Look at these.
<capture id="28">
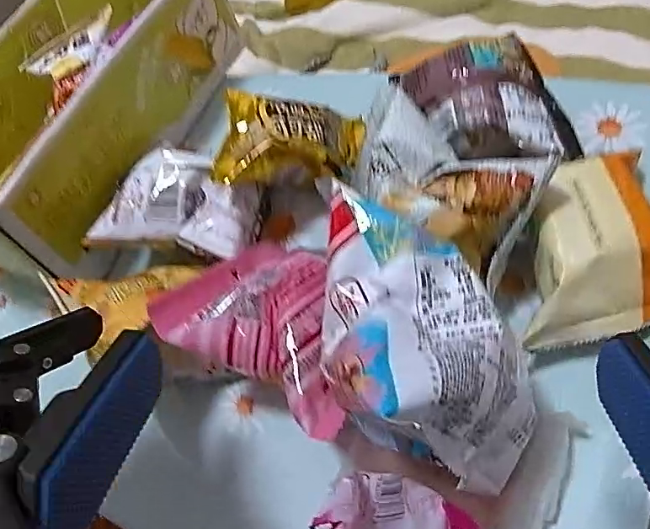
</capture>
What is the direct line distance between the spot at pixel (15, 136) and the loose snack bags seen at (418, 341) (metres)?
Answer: 0.541 m
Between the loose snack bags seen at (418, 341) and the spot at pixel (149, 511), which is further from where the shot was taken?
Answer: The spot at pixel (149, 511)
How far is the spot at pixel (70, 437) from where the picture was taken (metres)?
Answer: 0.080 m
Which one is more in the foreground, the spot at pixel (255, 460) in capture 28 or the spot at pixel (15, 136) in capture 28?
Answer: The spot at pixel (255, 460) in capture 28
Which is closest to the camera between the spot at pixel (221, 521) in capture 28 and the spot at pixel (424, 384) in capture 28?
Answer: The spot at pixel (424, 384) in capture 28
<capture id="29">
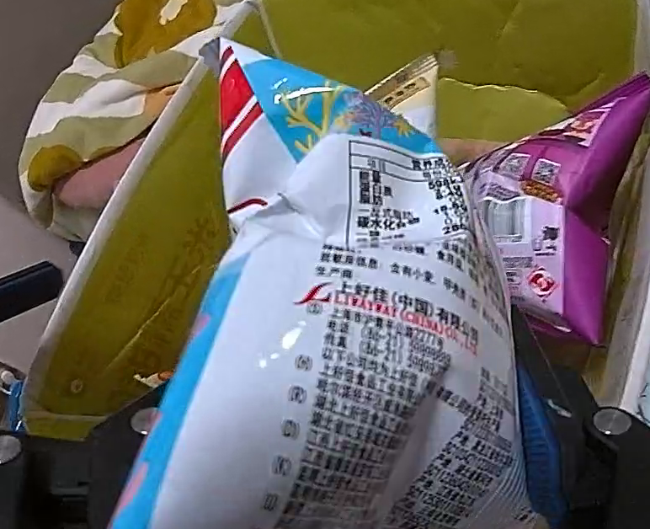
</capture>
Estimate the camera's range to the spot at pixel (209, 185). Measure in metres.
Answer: 0.317 m
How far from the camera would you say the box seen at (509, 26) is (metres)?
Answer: 0.253 m
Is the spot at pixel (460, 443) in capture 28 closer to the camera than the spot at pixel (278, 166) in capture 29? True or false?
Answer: False
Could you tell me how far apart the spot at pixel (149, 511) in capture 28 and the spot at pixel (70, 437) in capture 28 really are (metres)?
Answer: 0.244 m
